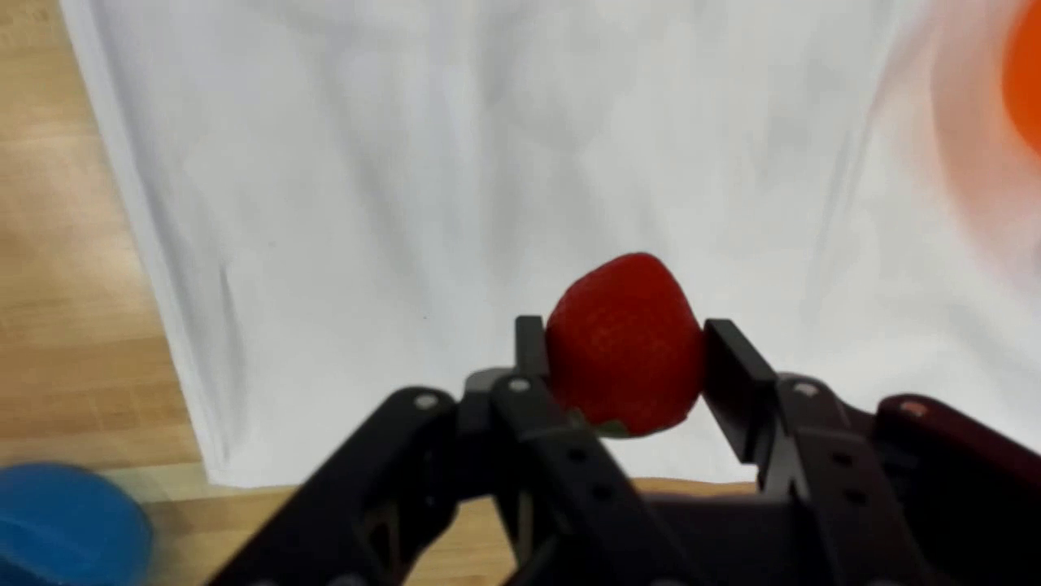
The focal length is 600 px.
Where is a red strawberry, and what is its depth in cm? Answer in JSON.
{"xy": [623, 332], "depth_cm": 15.5}
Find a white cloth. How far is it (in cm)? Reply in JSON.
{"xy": [392, 159], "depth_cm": 24.5}
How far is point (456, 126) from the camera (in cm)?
23.9
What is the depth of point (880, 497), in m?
0.087
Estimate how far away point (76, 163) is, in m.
0.248
